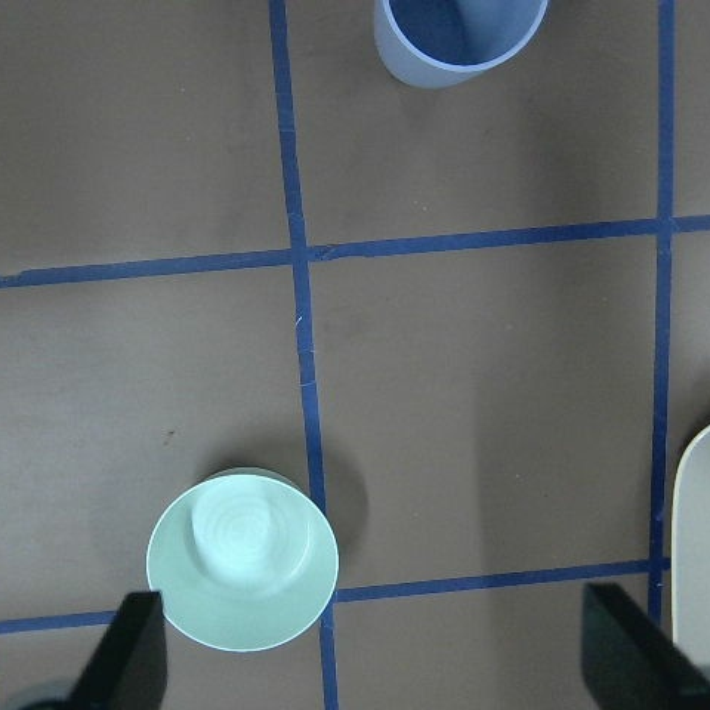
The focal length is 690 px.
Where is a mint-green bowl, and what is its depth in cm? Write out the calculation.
Position in the image: (241, 550)
Edge pixels: (201, 482), (285, 642)
Size in pixels = sqrt((285 - 201)**2 + (642 - 482)**2) = 181 px
Real size ~ 11.6 cm
Depth = focal length * real size / size in pixels = 690 * 11.6 / 181 = 44.2 cm
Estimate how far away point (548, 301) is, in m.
0.447
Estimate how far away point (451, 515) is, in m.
0.473
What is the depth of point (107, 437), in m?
0.453
